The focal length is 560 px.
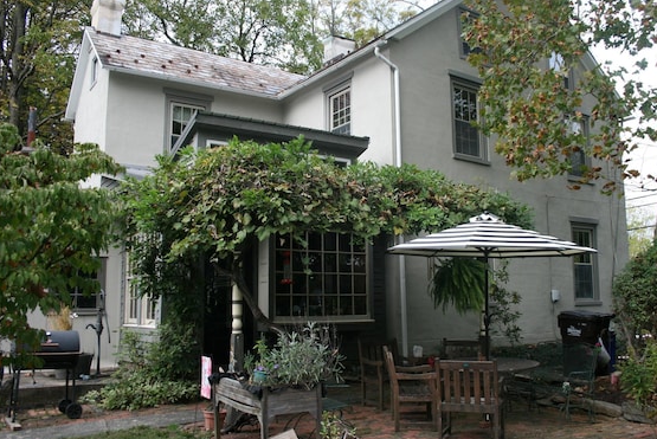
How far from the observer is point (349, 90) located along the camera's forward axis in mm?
12331

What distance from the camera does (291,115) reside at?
47.4 ft

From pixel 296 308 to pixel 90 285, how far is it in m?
5.67

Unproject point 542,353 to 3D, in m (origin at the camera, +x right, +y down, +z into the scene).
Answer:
(4.44, 2.77, 11.53)

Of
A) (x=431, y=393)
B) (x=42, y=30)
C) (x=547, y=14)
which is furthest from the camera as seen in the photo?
(x=42, y=30)

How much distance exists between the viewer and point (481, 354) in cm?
680

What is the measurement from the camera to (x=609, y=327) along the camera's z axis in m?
10.1

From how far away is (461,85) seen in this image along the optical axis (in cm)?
1251

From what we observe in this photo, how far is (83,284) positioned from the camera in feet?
13.4

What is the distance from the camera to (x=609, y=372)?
9.60 m

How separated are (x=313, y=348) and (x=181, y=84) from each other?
966cm

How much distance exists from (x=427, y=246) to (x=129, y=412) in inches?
180

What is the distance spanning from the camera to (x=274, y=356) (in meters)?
5.48

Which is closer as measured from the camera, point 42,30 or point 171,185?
point 171,185

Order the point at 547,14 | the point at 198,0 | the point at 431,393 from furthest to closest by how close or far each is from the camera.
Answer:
the point at 198,0
the point at 547,14
the point at 431,393

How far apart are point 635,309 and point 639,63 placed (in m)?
3.75

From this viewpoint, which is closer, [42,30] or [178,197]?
[178,197]

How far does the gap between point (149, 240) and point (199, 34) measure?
18.3 m

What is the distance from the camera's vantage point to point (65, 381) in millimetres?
8296

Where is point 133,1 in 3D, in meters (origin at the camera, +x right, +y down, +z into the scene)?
(-8.05, -8.99, 23.44)

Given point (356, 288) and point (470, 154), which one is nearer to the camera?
point (356, 288)

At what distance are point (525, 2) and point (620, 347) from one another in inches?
261

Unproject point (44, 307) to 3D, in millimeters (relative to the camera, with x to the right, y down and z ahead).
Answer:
(-1832, 565, 3694)
